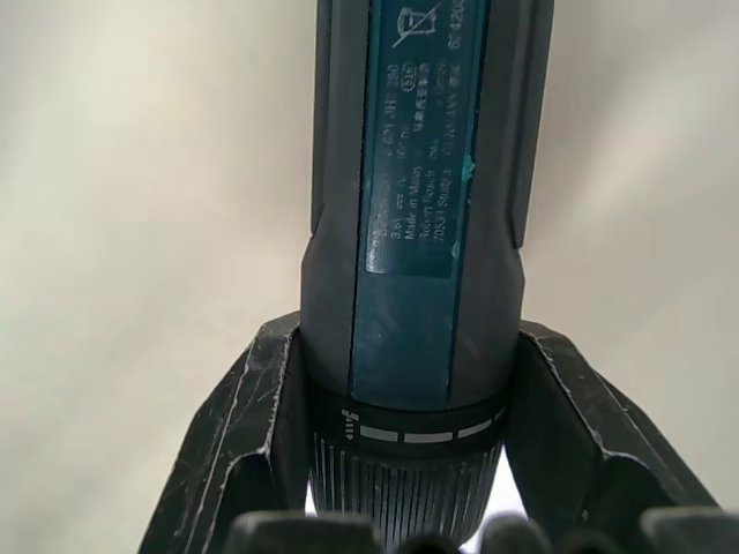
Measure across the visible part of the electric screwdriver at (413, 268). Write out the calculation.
Real size ≈ 3.5 cm
Edge pixels: (303, 262), (524, 276)
Apparent size = √((524 - 303)² + (276 - 262)²) = 221 px
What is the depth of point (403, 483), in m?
0.075
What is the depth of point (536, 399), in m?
0.074
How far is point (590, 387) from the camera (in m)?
0.067
